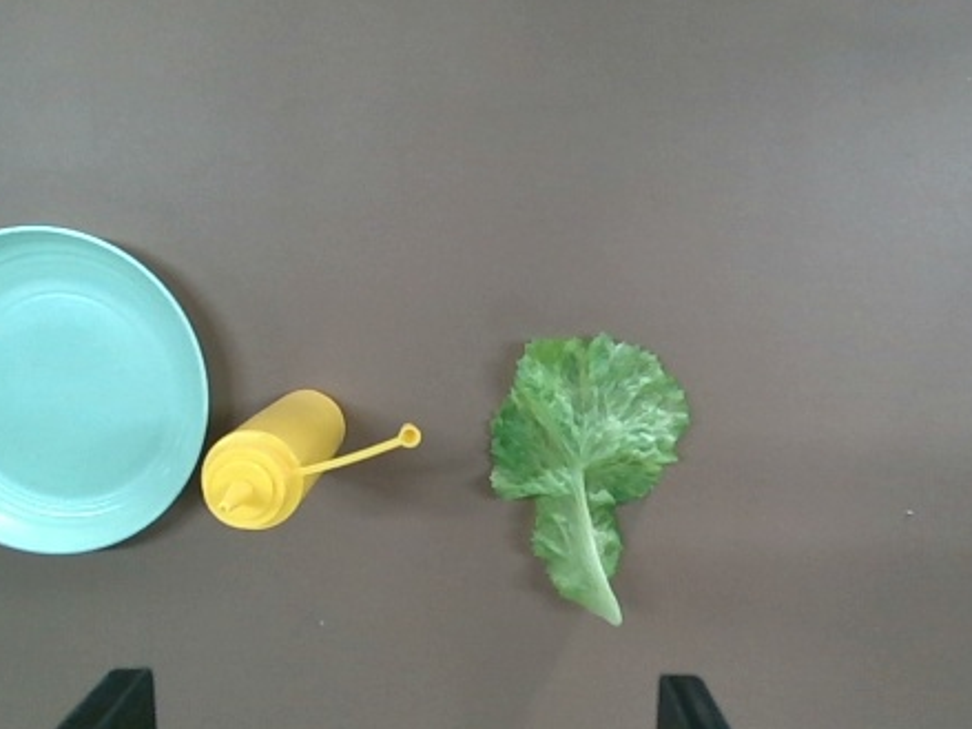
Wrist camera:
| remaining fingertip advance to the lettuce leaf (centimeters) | 35.3 |
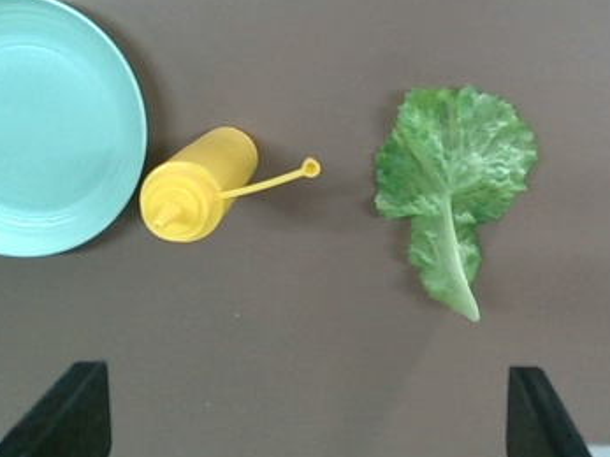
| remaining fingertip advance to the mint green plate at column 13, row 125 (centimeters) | 36.2 |
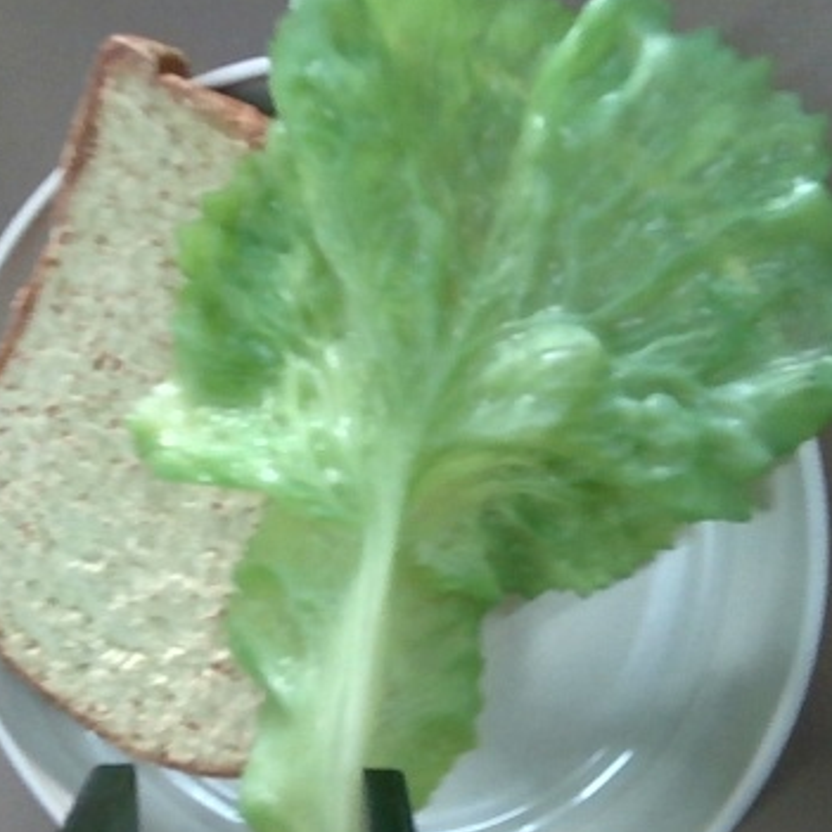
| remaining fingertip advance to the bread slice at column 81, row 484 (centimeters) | 4.7 |
